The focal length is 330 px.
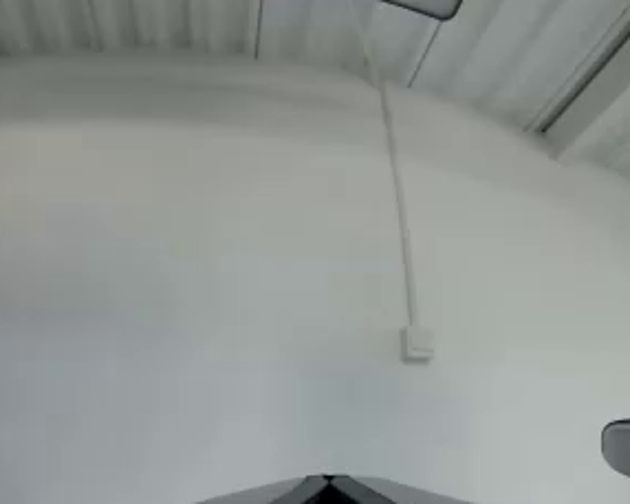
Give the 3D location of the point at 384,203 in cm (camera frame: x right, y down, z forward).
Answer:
(23.0, -16.5, 110.5)

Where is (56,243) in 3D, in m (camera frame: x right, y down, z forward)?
(-0.733, -0.049, 0.823)

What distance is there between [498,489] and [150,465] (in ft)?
3.047

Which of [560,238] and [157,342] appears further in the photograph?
[560,238]

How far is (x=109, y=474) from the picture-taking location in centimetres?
57.8

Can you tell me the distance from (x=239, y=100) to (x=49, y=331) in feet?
3.268

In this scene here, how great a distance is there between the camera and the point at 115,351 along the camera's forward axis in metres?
0.721

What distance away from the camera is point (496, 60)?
1339mm

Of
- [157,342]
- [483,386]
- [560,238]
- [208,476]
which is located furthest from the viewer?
[560,238]

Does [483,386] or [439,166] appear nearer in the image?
[483,386]

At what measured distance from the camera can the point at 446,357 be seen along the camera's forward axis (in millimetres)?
877

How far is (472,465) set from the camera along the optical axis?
730 millimetres

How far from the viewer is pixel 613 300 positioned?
1164 mm

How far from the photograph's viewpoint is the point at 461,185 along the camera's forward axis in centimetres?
123.9

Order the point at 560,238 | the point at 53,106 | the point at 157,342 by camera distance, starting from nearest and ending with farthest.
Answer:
the point at 157,342 → the point at 53,106 → the point at 560,238

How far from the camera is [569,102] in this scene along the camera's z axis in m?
1.426

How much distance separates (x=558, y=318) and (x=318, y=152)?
106.1 centimetres

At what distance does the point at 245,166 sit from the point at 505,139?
1.256 meters

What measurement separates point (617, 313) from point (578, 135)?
908 mm

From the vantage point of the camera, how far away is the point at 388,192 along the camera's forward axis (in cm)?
113.4

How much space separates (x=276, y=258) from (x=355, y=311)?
26.5 cm

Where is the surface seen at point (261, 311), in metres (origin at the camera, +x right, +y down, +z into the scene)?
(-0.141, 0.152, 0.842)
